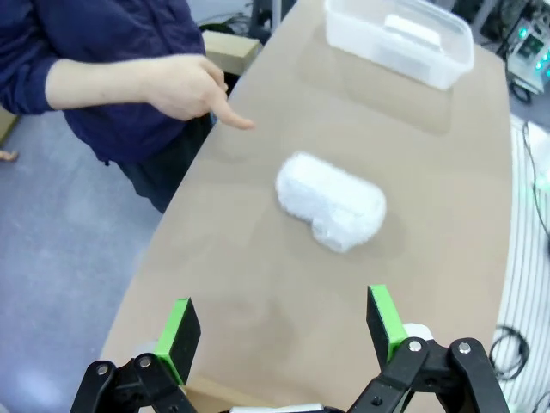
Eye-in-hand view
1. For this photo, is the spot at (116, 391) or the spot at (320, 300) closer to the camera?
The spot at (116, 391)
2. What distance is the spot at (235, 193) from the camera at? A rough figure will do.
19 inches
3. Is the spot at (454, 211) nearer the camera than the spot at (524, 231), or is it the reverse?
The spot at (454, 211)
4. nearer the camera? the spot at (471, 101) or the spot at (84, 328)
The spot at (471, 101)
